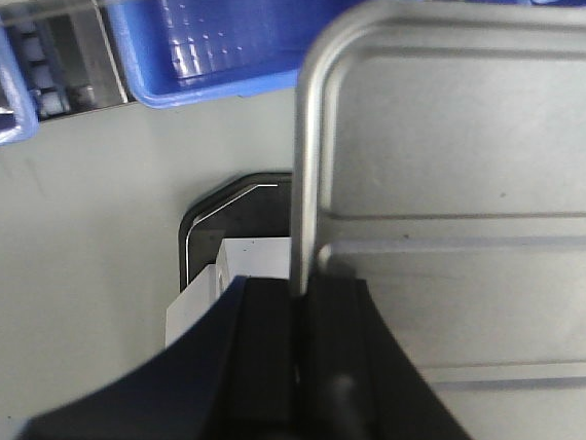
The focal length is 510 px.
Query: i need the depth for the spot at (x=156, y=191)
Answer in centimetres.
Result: 96.8 cm
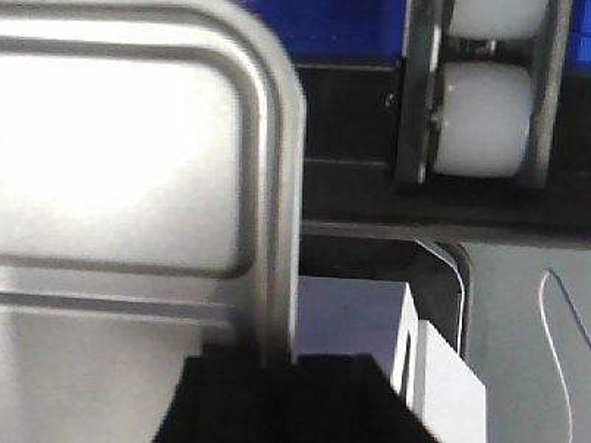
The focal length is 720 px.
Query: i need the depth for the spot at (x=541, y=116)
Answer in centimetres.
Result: 21.9 cm
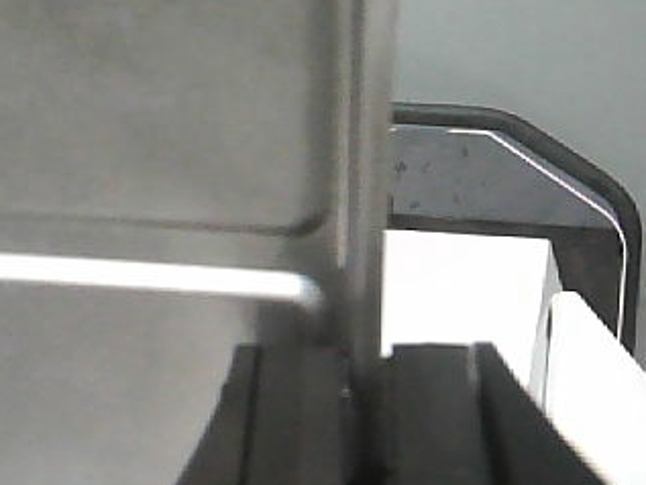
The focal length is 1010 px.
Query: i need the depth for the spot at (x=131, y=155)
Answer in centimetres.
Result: 12.4 cm
